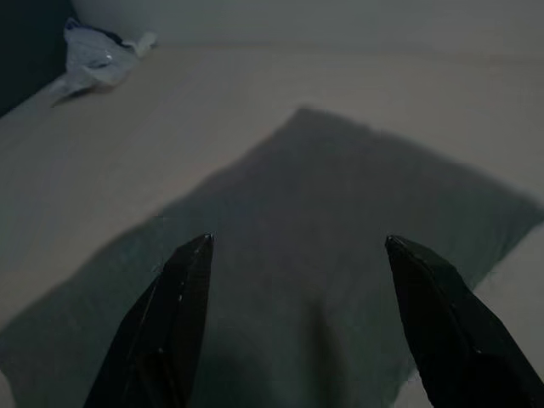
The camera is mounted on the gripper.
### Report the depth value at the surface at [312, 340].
7.8 in

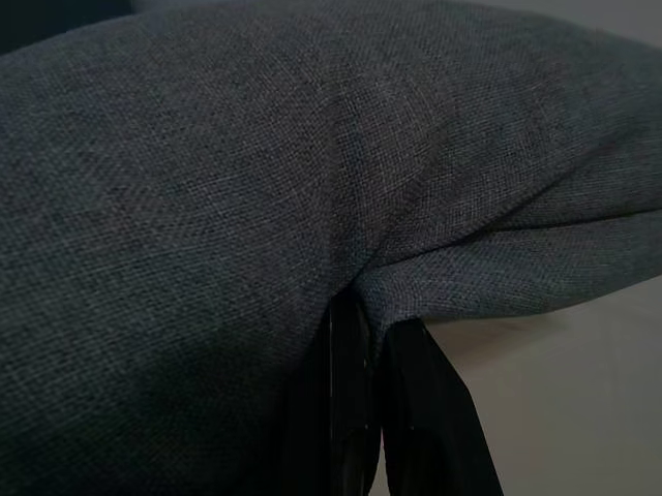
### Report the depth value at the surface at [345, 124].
3.1 in

